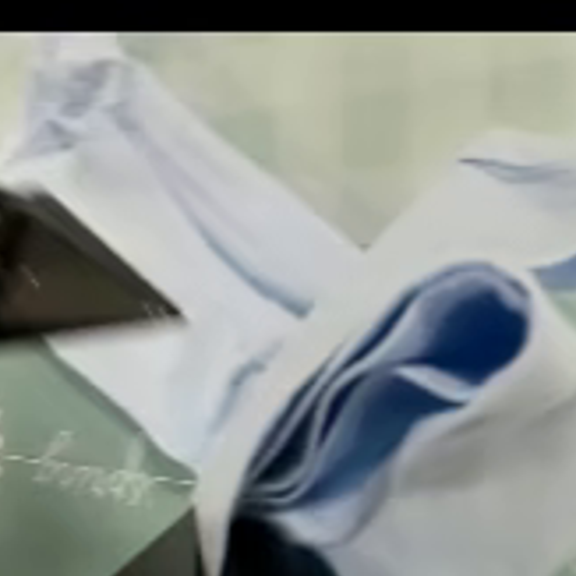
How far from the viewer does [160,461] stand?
1.549 ft

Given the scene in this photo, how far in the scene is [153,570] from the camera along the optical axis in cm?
14.6

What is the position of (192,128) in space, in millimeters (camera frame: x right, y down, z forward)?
(-58, -96, 498)

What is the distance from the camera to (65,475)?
508 millimetres

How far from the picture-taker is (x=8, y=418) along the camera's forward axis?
1.777 feet

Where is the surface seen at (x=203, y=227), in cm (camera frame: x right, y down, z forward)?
(-4.9, -3.5, 47.1)

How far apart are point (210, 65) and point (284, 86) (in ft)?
0.186

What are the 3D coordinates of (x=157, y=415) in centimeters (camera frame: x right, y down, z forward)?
(-7.7, 7.5, 47.0)

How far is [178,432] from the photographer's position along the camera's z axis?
46.0cm

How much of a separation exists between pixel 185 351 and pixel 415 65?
19.5 centimetres

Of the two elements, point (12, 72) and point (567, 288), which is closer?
point (567, 288)

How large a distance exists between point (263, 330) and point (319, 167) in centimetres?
9.6

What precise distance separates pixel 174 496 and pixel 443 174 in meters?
0.232

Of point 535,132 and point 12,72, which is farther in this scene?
point 12,72

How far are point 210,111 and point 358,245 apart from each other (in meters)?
0.135

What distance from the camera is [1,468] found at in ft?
1.766

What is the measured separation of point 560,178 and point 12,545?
0.403m

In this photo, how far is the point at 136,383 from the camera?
0.481 meters

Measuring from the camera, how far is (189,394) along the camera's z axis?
458 mm

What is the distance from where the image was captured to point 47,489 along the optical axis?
513mm
